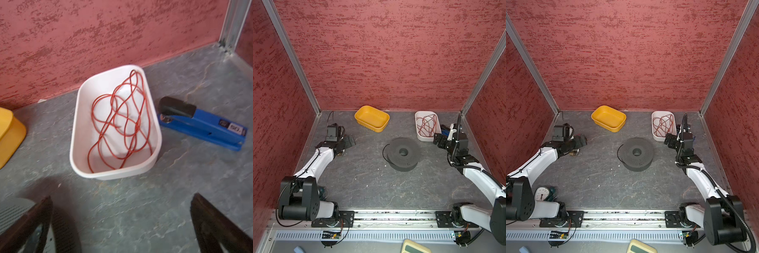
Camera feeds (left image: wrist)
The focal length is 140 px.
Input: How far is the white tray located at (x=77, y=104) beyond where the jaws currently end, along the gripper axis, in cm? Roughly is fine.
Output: 24
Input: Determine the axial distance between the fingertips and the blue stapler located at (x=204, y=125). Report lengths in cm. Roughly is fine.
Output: 15
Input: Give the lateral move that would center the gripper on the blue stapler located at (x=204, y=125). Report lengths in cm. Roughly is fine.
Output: right by 15
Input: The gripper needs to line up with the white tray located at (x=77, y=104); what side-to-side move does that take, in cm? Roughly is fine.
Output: left by 9
